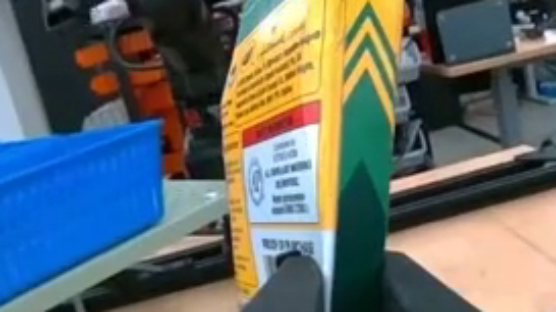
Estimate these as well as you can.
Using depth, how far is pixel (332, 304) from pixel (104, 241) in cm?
26.5 cm
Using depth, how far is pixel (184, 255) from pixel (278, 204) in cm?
62.7 cm
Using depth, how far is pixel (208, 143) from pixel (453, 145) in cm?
321.7 cm
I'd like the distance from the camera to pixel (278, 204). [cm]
11.7 cm
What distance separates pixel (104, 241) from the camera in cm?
34.1 cm
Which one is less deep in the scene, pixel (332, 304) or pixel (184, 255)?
pixel (332, 304)
